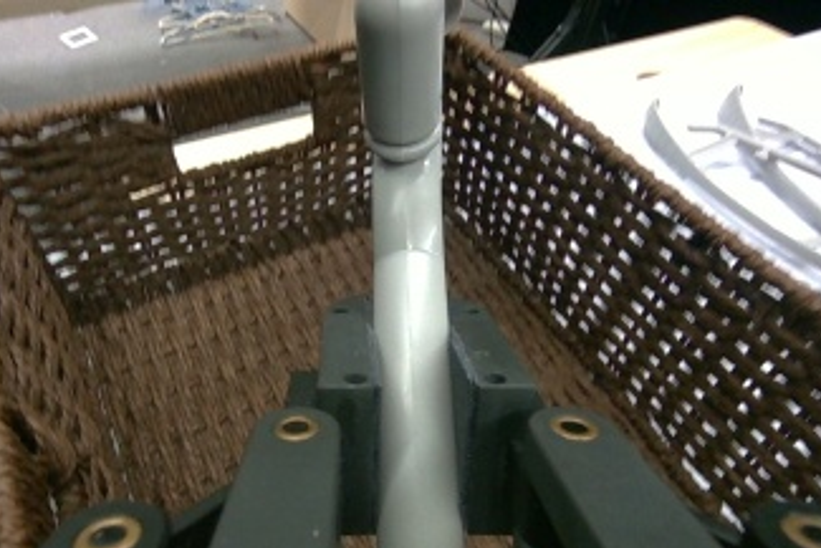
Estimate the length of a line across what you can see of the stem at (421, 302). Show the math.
Physical size ~ 1.3 cm
Edge pixels: (375, 304), (446, 301)
Size in pixels = sqrt((446 - 375)**2 + (304 - 301)**2) = 71 px
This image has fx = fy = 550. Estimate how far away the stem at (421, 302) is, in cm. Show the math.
Depth = focal length * physical size / size in pixels = 550 * 1.3 / 71 = 10.1 cm
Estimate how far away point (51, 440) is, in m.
0.18
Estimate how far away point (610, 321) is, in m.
0.28
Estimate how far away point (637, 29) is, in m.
1.33
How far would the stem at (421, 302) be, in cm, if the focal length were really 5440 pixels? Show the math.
Depth = focal length * physical size / size in pixels = 5440 * 1.3 / 71 = 99.6 cm
